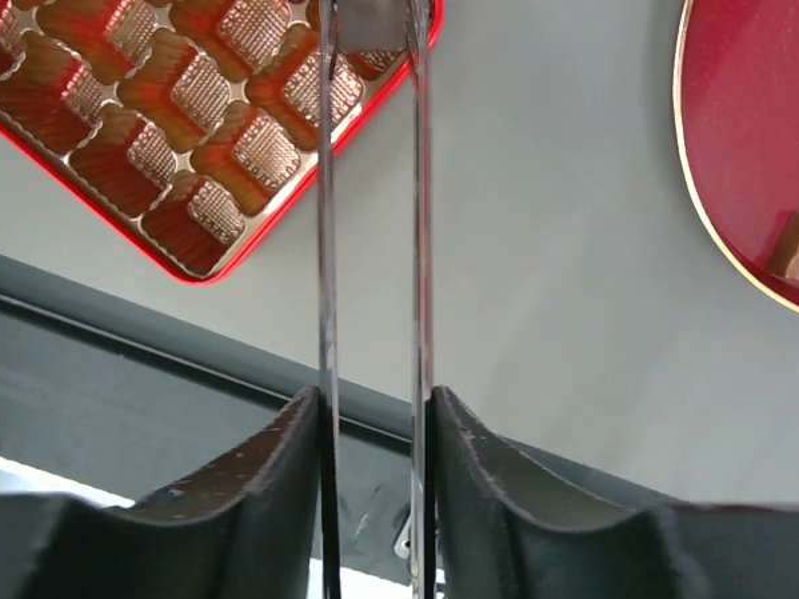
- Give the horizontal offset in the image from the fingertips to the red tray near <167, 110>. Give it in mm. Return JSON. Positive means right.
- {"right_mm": -113}
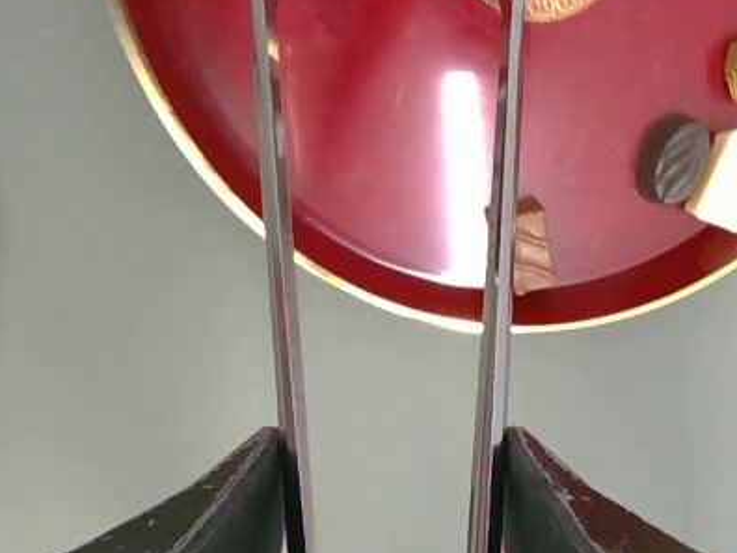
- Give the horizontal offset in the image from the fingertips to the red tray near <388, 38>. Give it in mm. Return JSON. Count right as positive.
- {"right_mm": -4}
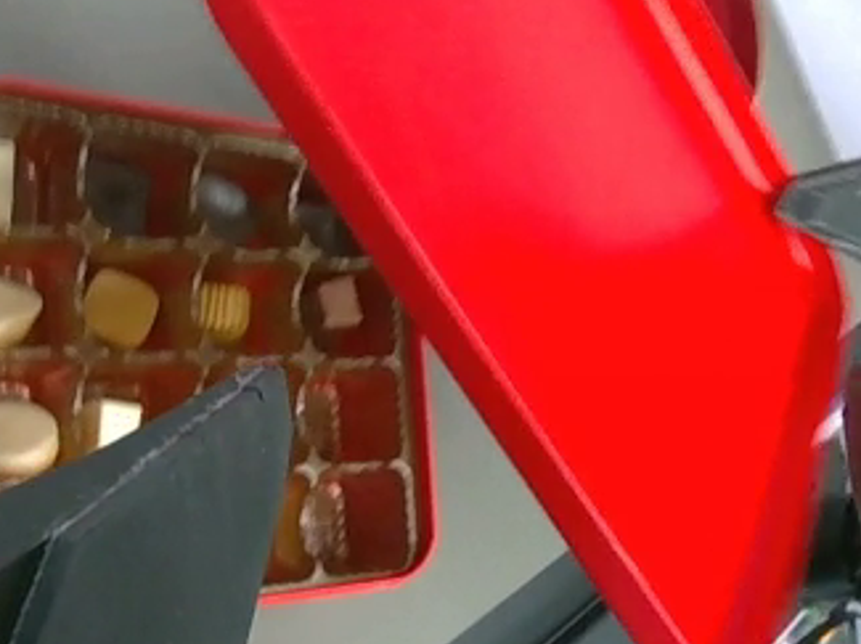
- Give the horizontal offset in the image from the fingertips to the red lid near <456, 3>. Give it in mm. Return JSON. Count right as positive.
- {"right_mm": -25}
